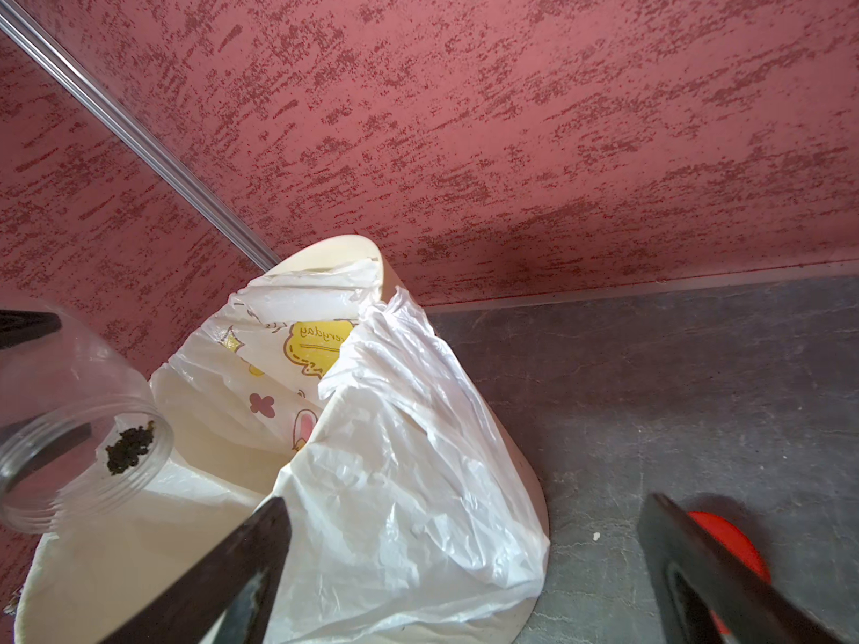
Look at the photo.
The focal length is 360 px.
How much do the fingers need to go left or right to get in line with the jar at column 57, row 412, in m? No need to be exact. About 0.19 m to the left.
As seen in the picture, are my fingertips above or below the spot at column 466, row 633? The fingertips appear above the spot at column 466, row 633 in the picture.
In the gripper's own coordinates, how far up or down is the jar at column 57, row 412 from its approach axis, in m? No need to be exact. Go 0.03 m down.
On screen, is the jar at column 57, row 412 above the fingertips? Yes.
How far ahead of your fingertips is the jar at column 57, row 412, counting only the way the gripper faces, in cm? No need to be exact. Roughly 7 cm ahead of the tips.
